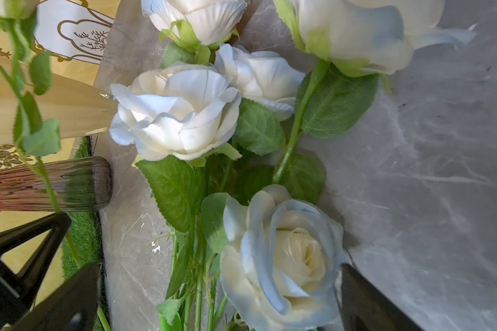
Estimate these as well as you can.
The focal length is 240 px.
- The pale-blue roses — left of the gripper or not? Reply YES or NO.
- YES.
- Tell me whether the jaws would still fall short of the pale-blue roses once pushed 20 cm along their axis. Reply YES or NO.
- NO.
- Per the end effector's camera, does it need to go up or down to point at the pale-blue roses?
- Nudge it up.
